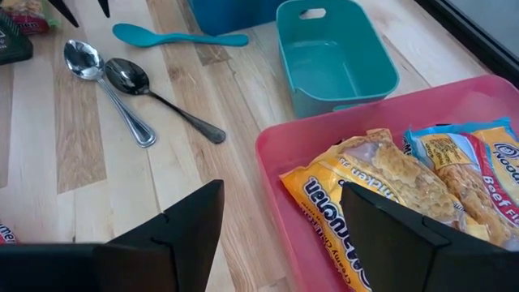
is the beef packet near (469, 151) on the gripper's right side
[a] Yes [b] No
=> [a] Yes
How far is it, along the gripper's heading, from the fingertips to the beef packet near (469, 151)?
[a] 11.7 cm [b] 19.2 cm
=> [a] 11.7 cm
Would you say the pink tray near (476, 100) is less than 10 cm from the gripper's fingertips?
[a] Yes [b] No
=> [b] No
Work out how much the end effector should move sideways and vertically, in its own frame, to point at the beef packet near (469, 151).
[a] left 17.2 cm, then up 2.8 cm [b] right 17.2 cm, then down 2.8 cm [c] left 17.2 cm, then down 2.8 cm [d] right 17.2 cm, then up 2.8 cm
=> [b] right 17.2 cm, then down 2.8 cm
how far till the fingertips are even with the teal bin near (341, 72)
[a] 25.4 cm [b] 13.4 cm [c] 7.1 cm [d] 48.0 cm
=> [a] 25.4 cm
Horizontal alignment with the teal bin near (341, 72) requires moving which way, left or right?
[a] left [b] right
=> [b] right
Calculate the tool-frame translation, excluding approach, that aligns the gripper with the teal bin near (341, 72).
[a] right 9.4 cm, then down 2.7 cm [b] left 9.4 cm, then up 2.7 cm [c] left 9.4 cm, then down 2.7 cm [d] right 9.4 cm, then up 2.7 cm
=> [d] right 9.4 cm, then up 2.7 cm
